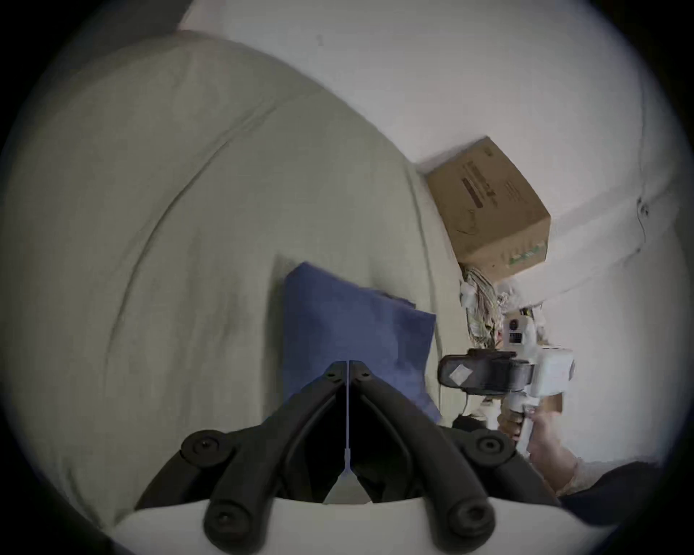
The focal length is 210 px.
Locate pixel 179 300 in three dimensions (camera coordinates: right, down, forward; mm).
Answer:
(-127, 16, 122)

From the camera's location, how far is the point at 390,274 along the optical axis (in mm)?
345

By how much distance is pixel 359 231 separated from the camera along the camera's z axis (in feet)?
1.070

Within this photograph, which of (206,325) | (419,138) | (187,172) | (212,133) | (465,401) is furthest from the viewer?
(419,138)

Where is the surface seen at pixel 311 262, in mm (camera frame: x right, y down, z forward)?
(-40, -18, 231)

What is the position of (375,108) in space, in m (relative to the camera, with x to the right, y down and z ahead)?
(0.127, -0.778, 0.722)

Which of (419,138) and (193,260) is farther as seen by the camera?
(419,138)

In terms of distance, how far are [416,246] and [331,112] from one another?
47.2cm

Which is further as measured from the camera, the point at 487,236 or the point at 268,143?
the point at 487,236

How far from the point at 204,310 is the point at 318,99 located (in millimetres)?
683

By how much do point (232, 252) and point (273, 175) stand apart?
0.433ft

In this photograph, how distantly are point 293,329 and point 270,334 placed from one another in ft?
0.069

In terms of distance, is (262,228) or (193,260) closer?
(193,260)

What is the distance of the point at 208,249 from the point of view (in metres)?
0.151

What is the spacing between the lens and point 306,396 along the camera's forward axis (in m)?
0.076

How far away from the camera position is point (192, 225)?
14.6cm

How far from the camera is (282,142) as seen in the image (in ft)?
0.905

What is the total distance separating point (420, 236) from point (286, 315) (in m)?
0.477

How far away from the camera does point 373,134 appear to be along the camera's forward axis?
69.6 cm

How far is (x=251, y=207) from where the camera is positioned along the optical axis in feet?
0.650

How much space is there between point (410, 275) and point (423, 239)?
0.685 feet

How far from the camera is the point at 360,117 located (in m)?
0.710

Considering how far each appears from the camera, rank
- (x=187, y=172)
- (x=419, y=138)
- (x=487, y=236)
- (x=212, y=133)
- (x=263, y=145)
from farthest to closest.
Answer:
(x=419, y=138)
(x=487, y=236)
(x=263, y=145)
(x=212, y=133)
(x=187, y=172)
